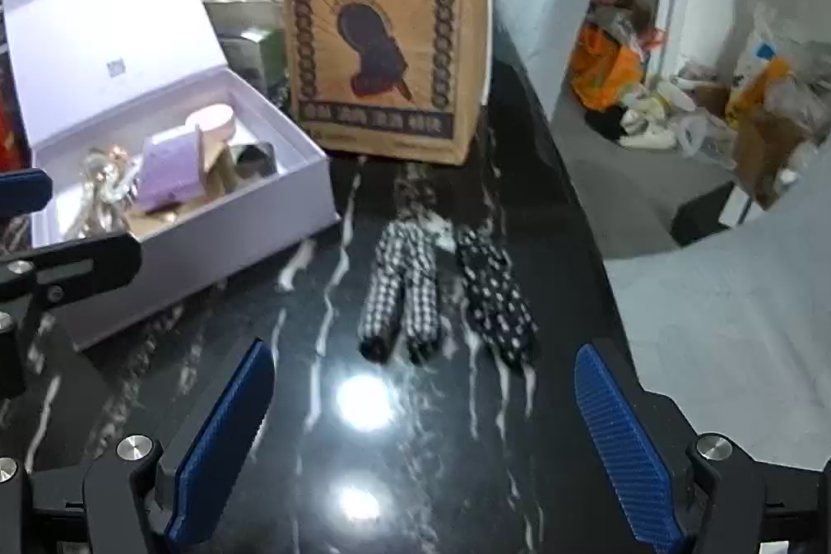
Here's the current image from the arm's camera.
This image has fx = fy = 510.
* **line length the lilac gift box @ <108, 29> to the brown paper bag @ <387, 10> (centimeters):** 31.2
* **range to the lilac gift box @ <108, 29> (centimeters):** 43.1
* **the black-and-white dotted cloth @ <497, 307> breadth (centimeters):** 3.2
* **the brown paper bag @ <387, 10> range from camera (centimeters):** 36.4
